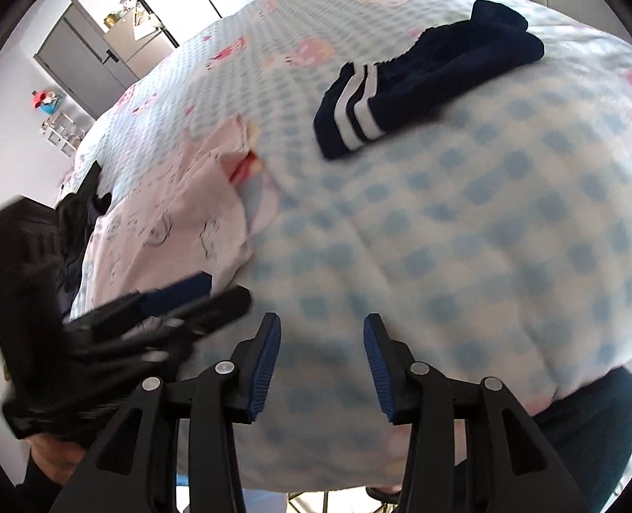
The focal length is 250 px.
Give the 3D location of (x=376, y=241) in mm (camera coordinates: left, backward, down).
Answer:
(-36, -148, -9)

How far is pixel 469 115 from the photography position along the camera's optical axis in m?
0.135

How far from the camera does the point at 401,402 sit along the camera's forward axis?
0.066 meters

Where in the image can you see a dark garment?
(86, 209)

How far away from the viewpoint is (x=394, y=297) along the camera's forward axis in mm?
131

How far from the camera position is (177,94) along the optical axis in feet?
1.689

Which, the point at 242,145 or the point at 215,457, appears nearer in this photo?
the point at 215,457

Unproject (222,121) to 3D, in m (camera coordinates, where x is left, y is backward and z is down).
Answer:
(0.139, -0.322, -0.200)

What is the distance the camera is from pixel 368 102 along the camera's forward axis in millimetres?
174

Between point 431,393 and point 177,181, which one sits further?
point 177,181

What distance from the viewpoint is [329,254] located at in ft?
0.509

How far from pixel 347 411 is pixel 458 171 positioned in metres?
0.157

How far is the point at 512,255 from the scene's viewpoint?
0.104m

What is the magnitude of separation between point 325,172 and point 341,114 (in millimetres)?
53

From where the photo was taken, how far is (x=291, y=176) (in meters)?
0.201

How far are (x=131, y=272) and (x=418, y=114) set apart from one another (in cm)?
31.8

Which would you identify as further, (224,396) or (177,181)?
(177,181)

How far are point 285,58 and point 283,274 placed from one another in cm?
42.3

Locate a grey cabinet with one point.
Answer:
[90, 57]
